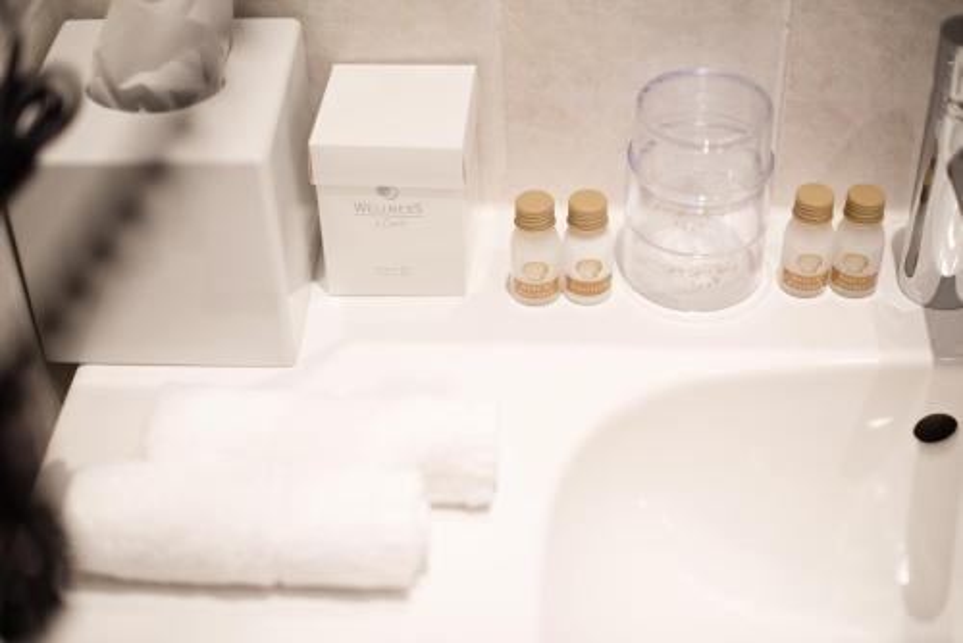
Operator: How far does the folded towel at x=247, y=524 extend at its longest?
A. 18.5cm
B. 35.2cm
Robot: A
Operator: What's the z-distance of the folded towel at x=247, y=524 from the camera?
A. 67.1cm
B. 106.4cm
Robot: B
